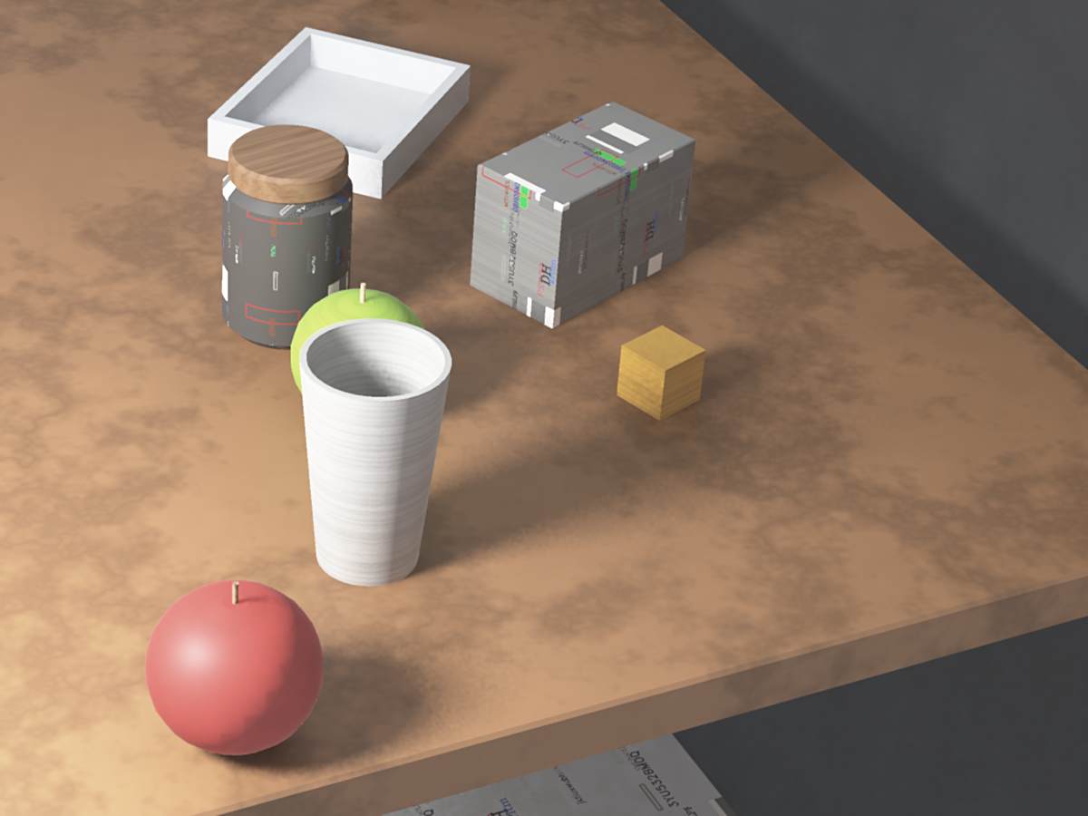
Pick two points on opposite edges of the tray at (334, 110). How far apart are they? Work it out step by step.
Real size ≈ 11.9 cm
Edges: (240, 88), (437, 135)
Size in pixels = sqrt((437 - 240)^2 + (135 - 88)^2) = 203 px
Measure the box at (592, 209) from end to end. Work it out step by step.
Real size ≈ 13.5 cm
Edges: (471, 267), (693, 162)
Size in pixels = sqrt((693 - 471)^2 + (267 - 162)^2) = 246 px
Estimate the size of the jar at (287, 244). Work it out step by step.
Real size ≈ 11.6 cm
Edges: (287, 124), (287, 349)
Size in pixels = 349 - 124 = 225 px
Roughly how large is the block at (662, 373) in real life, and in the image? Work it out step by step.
Real size ≈ 4.8 cm
Edges: (621, 350), (699, 394)
Size in pixels = sqrt((699 - 621)^2 + (394 - 350)^2) = 90 px
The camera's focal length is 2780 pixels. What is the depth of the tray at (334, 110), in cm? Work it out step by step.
Distance from the camera = focal length * real size / size in pixels = 2780 * 11.9 / 203 = 163.0 cm
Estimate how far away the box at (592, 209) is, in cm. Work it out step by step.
Distance from the camera = focal length * real size / size in pixels = 2780 * 13.5 / 246 = 152.6 cm
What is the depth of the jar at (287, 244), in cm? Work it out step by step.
Distance from the camera = focal length * real size / size in pixels = 2780 * 11.6 / 225 = 143.3 cm
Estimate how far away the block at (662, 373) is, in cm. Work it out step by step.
Distance from the camera = focal length * real size / size in pixels = 2780 * 4.8 / 90 = 148.3 cm
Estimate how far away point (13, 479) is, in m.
1.337
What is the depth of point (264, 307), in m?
1.430
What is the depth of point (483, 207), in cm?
148.3
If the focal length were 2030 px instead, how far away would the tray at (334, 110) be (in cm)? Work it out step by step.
Distance from the camera = focal length * real size / size in pixels = 2030 * 11.9 / 203 = 119.0 cm
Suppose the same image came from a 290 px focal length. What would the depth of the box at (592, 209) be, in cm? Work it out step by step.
Distance from the camera = focal length * real size / size in pixels = 290 * 13.5 / 246 = 15.9 cm
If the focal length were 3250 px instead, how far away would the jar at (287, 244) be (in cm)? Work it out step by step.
Distance from the camera = focal length * real size / size in pixels = 3250 * 11.6 / 225 = 167.6 cm
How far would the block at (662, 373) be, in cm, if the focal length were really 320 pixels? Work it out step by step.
Distance from the camera = focal length * real size / size in pixels = 320 * 4.8 / 90 = 17.1 cm
